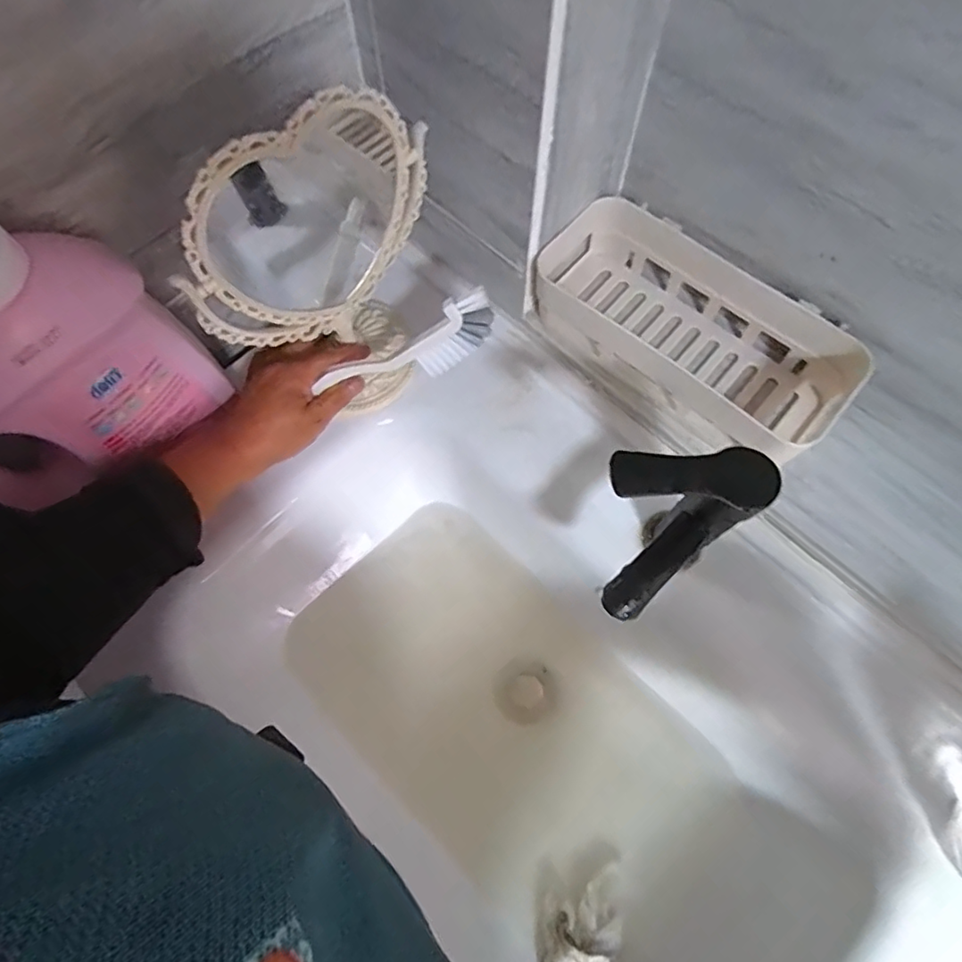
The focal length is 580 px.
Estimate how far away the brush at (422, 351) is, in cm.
48.6
